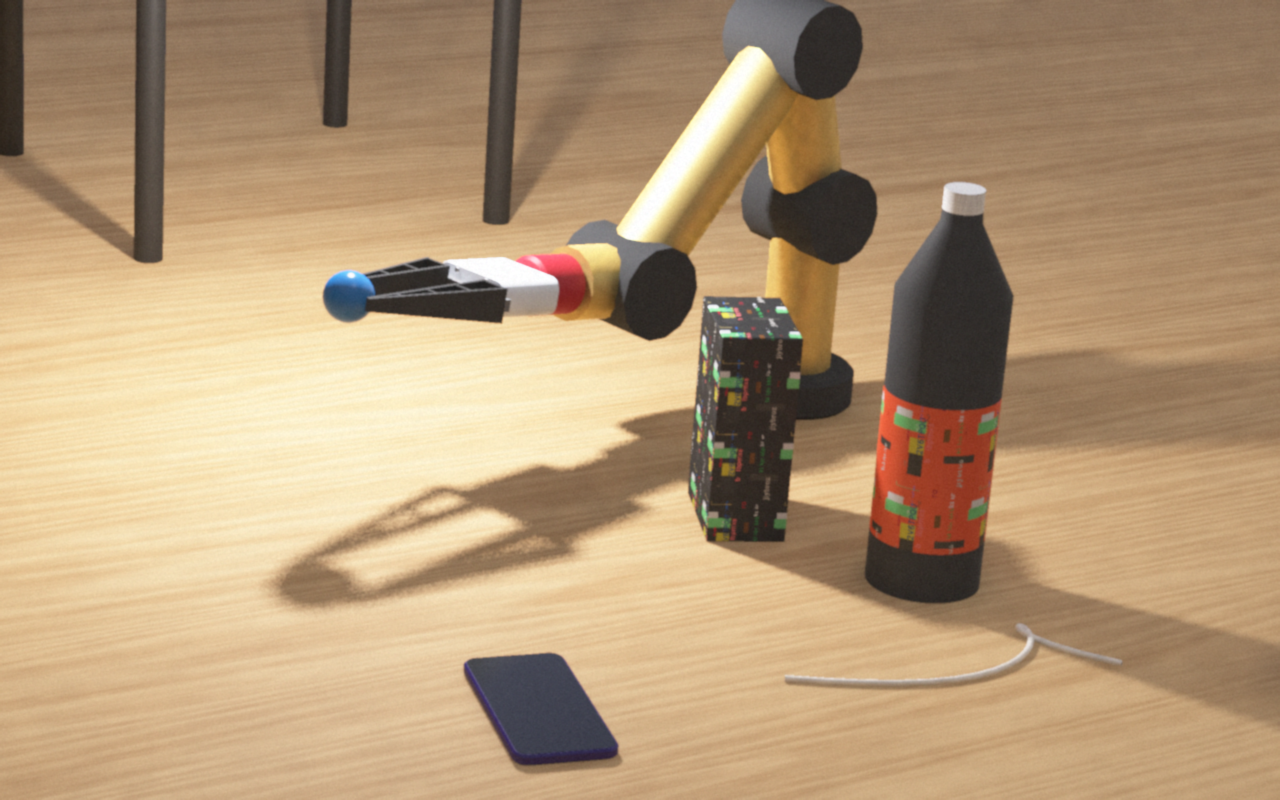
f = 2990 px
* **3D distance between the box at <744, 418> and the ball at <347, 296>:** 1 foot.
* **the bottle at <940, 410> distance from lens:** 7 feet.
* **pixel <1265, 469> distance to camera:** 8 feet.
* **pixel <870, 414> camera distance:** 9 feet.
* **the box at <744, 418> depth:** 8 feet.
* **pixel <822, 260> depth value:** 8 feet.
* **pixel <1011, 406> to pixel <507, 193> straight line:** 2 feet.
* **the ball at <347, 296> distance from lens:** 7 feet.
